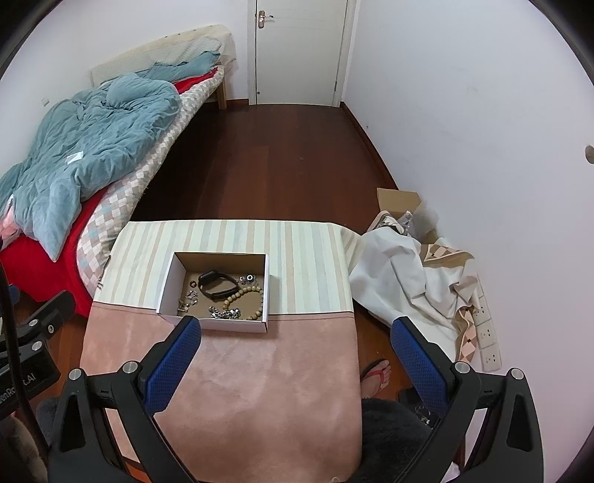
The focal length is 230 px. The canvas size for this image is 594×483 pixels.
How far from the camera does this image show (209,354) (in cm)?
35.2

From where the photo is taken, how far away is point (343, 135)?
1681 mm

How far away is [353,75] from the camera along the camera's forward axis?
1568 mm

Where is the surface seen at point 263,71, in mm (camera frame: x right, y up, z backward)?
(-308, 1718, -1660)

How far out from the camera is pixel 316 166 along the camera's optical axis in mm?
1392

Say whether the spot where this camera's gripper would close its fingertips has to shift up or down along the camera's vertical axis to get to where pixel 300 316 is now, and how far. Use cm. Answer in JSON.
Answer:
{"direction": "down", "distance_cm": 7.9}

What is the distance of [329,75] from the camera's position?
172.4 cm

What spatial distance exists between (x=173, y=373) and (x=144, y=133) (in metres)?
0.897

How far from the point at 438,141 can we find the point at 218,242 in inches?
37.90

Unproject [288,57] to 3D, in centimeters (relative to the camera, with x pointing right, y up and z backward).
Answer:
(-6.3, 181.1, -154.8)

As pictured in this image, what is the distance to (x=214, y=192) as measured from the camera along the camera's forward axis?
119.6 centimetres

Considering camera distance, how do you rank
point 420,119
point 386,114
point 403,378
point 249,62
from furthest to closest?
point 249,62, point 386,114, point 420,119, point 403,378

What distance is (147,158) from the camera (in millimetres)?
673

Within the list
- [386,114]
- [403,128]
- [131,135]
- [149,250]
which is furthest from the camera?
[386,114]

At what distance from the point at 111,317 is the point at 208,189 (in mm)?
987

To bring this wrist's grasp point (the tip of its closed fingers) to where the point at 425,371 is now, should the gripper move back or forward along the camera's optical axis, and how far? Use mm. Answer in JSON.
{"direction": "back", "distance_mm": 57}

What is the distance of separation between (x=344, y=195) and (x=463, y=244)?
72.1cm

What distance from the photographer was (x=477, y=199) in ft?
1.987

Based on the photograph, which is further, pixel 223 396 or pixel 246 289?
pixel 246 289

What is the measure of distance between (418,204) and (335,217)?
43.1 centimetres

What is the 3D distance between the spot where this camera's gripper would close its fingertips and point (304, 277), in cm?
32.0

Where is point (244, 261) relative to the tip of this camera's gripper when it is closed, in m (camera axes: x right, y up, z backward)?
(-0.092, 0.020, -0.274)

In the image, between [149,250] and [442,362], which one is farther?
[149,250]

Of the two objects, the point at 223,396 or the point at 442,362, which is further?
the point at 223,396

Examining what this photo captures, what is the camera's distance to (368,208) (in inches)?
47.78

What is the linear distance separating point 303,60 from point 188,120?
140.9 cm

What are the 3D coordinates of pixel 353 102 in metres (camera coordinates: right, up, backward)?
(0.526, 1.367, -1.716)
